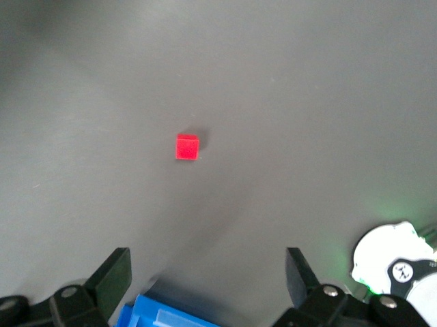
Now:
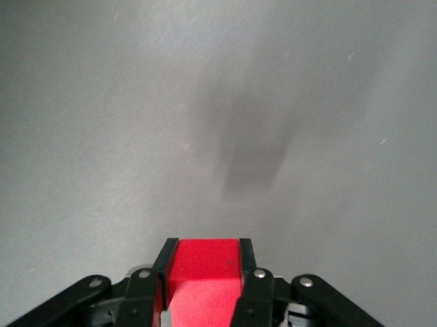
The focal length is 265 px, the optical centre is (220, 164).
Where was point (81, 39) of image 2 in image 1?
[63, 63]
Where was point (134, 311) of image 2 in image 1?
on the gripper
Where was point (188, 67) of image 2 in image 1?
[112, 93]
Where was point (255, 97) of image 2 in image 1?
[141, 117]
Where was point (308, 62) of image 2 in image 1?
[171, 110]
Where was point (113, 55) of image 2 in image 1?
[77, 76]
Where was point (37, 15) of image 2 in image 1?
[45, 46]
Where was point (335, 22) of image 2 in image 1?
[188, 97]
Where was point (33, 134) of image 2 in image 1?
[24, 97]
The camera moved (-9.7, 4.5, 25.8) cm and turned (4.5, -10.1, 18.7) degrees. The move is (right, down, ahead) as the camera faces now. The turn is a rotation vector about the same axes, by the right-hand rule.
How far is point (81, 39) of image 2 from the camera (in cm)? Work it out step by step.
Match in image 1: (63, 63)
Lens distortion: small
With the camera's turn undone = (63, 63) rotated by (-4.5, 10.1, -18.7) degrees = (105, 136)
Disparity in y = 136 - 39 = 97 px
Pixels from centre = 136 - 164 = -28 px
Depth = (focal length × move down - pixels from centre × move ahead) / disparity = (265 × 4.5 - (-28) × 25.8) / 97 = (1192.5 - (-722.4)) / 97 = 1914.9 / 97 = 19.7 cm
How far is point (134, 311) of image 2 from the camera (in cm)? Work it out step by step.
Match in image 1: it moves with the camera, so can't triangulate
Depth by eye ≈ 8.8 cm
